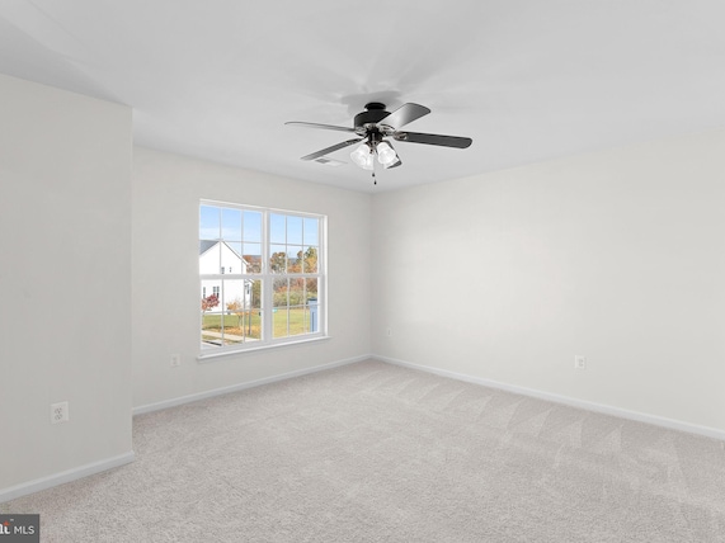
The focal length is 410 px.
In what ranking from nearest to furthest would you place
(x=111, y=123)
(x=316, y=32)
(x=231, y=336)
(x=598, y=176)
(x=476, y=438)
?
(x=316, y=32), (x=111, y=123), (x=476, y=438), (x=598, y=176), (x=231, y=336)

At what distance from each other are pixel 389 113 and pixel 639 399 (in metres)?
3.34

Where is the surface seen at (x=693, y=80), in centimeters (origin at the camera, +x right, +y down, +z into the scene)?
(195, -113, 242)

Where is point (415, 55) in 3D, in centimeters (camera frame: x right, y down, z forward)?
(27, -112, 210)

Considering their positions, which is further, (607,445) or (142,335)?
(142,335)

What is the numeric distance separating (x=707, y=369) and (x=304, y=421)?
132 inches

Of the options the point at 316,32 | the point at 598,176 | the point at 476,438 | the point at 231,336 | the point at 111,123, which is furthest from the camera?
the point at 231,336

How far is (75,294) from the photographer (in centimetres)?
261

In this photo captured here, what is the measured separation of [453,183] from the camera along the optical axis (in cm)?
503

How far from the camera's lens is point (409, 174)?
15.6ft

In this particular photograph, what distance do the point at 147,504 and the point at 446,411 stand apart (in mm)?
2539

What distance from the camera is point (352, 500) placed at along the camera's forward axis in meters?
2.37

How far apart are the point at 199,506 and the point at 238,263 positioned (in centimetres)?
279

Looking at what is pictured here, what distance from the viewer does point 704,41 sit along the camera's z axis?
200 cm

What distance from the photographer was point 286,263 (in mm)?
5126

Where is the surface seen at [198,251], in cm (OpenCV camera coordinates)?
(-168, -20, 416)

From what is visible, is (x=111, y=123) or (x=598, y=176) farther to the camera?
(x=598, y=176)

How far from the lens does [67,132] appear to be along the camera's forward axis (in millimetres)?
2584

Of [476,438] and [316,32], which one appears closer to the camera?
[316,32]

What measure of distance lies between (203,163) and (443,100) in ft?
8.72

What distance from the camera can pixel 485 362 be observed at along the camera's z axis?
4743mm

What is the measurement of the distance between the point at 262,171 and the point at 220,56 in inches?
102

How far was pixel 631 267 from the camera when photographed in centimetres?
368
